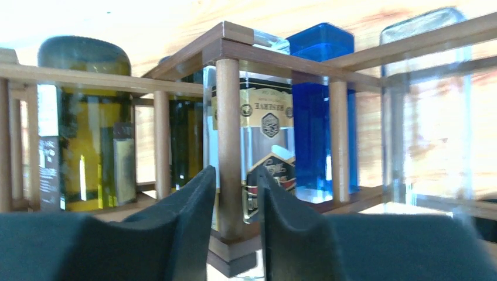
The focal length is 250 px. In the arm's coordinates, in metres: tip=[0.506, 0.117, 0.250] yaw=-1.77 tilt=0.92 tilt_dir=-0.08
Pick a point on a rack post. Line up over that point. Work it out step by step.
Rack post: pixel (228, 117)
Where the gripper would land: (236, 172)
Gap right in the image ~ -0.001 m
Gap up in the image ~ 0.030 m
Image right, in the arm's axes = (cos(yaw), sin(yaw)) = (cos(-1.77), sin(-1.77)) = (-0.198, -0.980)
Image up, in the arm's axes = (-sin(yaw), cos(yaw)) = (0.980, -0.198)
Move = gap right * image right + gap up * image up = -0.001 * (-0.198, -0.980) + 0.030 * (0.980, -0.198) = (0.030, -0.005) m
Target = tip + move = (0.506, 0.117) + (0.030, -0.005) = (0.536, 0.112) m
Distance to move = sqrt(0.030**2 + (-0.005)**2) = 0.030 m
Lined up before moving (within 0.02 m)? 0.030 >= 0.02, so no
